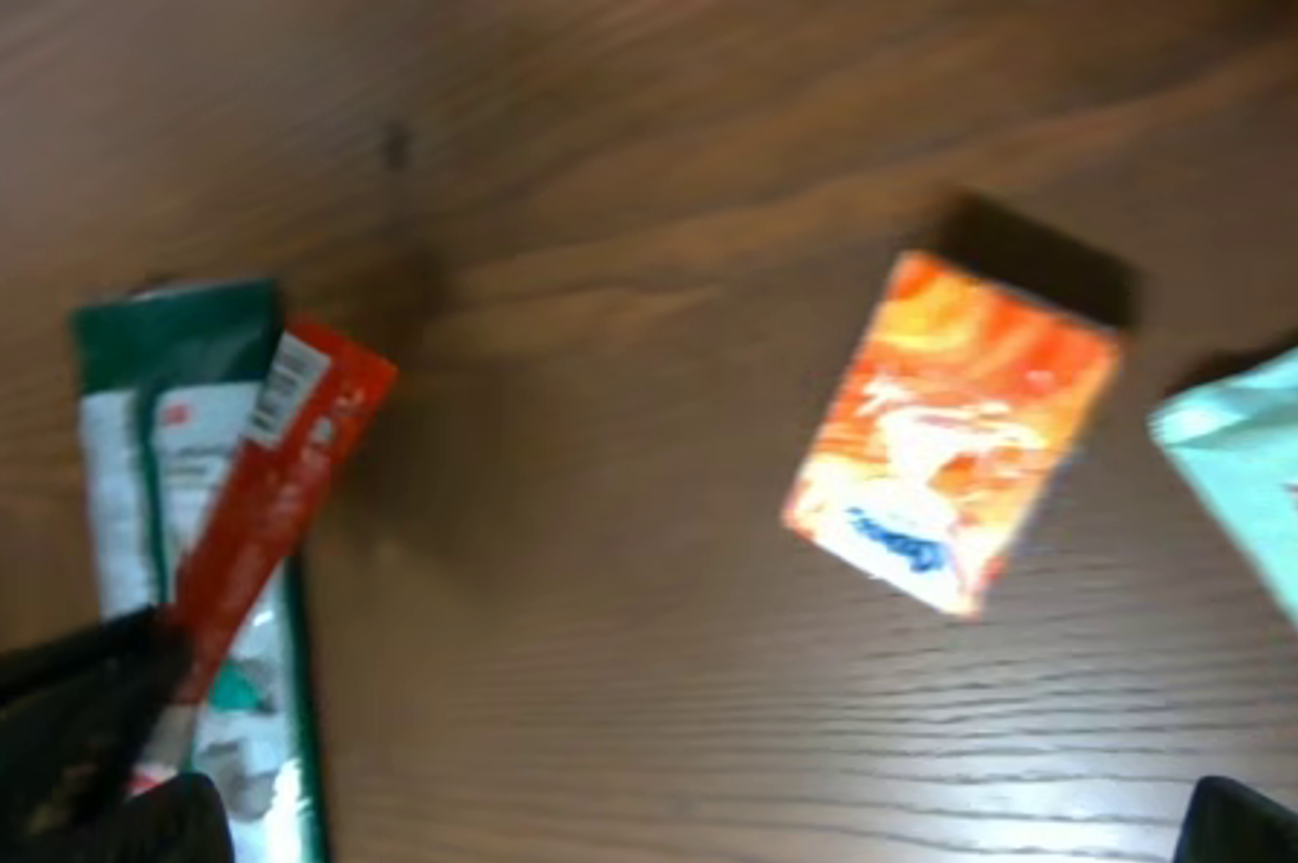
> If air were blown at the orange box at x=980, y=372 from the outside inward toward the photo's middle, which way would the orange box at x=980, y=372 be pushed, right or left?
Left
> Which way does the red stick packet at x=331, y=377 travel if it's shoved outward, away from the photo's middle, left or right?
Left
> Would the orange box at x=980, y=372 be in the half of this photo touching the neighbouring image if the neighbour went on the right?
Yes
